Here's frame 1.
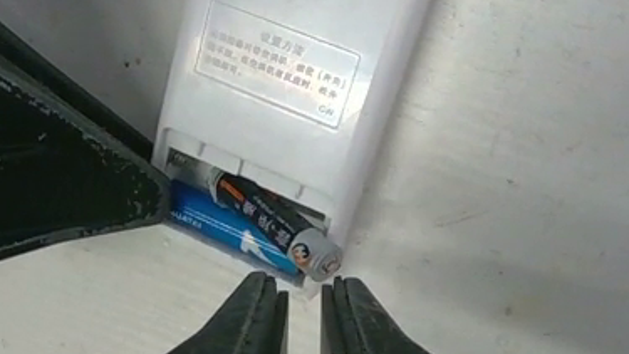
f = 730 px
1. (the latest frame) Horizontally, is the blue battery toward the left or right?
left
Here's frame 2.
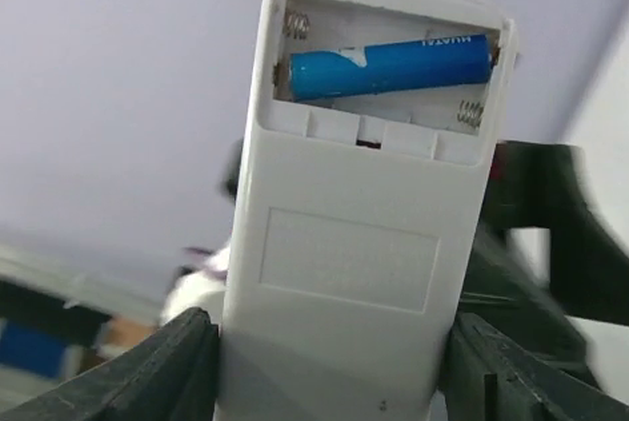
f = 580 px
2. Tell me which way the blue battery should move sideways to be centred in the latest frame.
left
